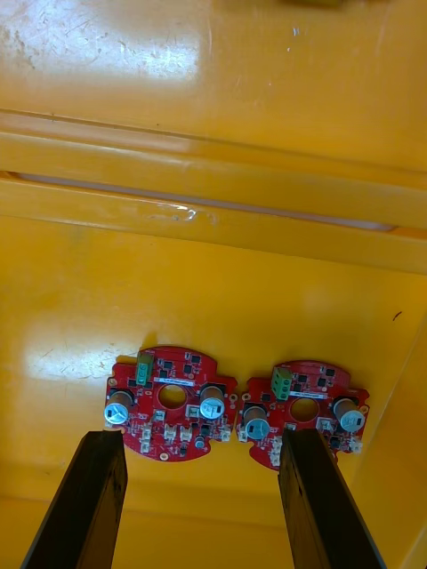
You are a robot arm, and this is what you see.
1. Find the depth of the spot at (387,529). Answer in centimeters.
~23.5 centimetres
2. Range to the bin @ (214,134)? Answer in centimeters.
~18.5 centimetres
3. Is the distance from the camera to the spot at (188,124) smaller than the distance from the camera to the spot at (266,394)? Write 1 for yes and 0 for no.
1
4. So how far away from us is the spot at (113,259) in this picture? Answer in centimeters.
~21.4 centimetres
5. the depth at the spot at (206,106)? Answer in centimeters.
~18.0 centimetres
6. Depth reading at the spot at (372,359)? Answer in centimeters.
~23.5 centimetres
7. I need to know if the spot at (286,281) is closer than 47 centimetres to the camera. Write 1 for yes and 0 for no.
1
